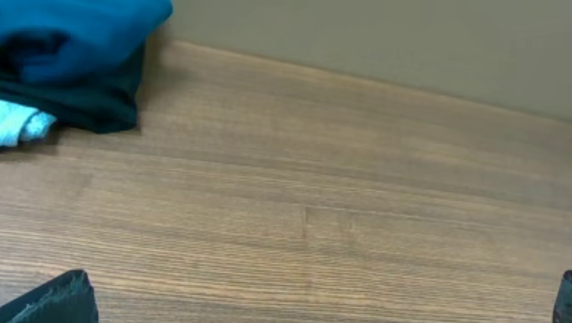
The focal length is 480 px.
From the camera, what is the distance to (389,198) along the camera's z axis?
1.396 ft

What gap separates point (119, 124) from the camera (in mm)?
413

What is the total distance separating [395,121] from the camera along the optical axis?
0.55 meters

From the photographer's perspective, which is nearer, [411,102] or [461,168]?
[461,168]

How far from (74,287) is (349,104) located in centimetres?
48.6

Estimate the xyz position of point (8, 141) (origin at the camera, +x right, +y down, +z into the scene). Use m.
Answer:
(-0.196, -0.015, 0.354)

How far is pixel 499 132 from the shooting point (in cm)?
59.0

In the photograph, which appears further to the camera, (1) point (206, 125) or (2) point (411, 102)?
(2) point (411, 102)

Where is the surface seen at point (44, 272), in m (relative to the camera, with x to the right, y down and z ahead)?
(-0.139, 0.064, 0.294)

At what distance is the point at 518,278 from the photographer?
1.232 feet

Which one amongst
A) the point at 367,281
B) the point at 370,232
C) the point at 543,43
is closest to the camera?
the point at 367,281

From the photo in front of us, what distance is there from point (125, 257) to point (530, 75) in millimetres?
572

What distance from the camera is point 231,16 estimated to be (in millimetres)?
579

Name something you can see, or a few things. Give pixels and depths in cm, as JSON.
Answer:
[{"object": "worktop", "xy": [371, 198], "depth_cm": 41.9}]

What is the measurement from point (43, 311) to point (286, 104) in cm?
44.9

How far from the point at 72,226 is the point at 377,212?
0.757 ft

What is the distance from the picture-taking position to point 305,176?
42.5cm

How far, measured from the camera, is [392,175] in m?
0.46
